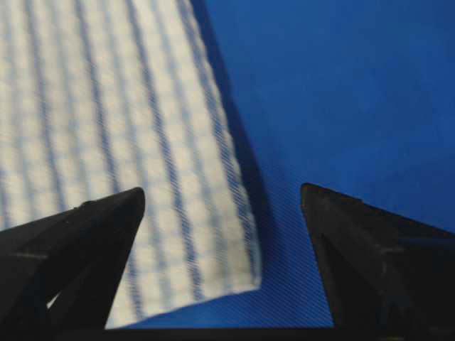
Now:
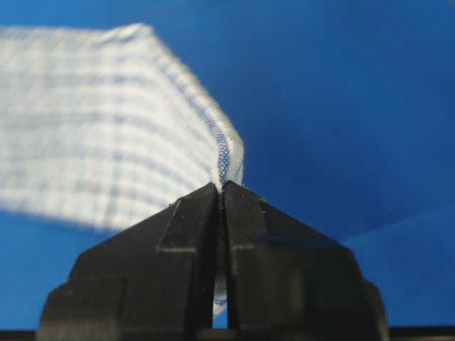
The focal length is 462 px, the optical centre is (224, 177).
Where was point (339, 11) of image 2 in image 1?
out of view
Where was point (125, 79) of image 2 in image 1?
out of view
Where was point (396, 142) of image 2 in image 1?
out of view
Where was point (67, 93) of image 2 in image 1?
out of view
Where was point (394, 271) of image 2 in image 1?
out of view
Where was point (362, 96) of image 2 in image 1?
out of view
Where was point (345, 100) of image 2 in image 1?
out of view
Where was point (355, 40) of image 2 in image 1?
out of view
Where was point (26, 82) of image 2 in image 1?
out of view
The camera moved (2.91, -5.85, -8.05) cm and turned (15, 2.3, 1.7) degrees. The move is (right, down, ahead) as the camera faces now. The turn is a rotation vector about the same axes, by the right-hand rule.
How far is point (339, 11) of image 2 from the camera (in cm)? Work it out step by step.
Match in image 1: out of view, so can't triangulate
Depth by eye: about 43.0 cm
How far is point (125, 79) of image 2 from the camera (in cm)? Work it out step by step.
Match in image 1: out of view, so can't triangulate
Depth by eye: about 38.2 cm
